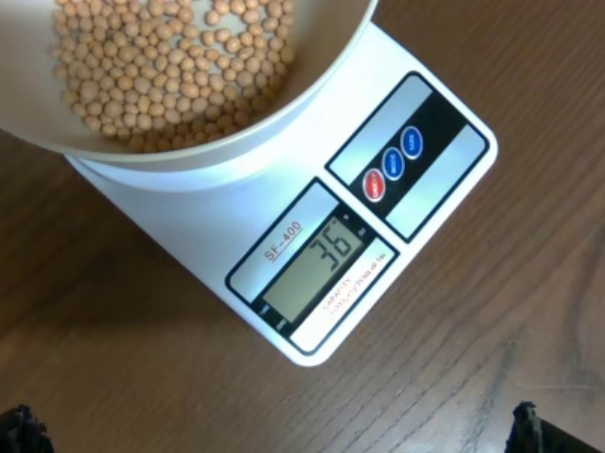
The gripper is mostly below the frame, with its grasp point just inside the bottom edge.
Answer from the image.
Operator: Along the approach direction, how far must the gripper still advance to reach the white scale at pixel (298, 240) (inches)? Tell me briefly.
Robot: Something like 6 in.
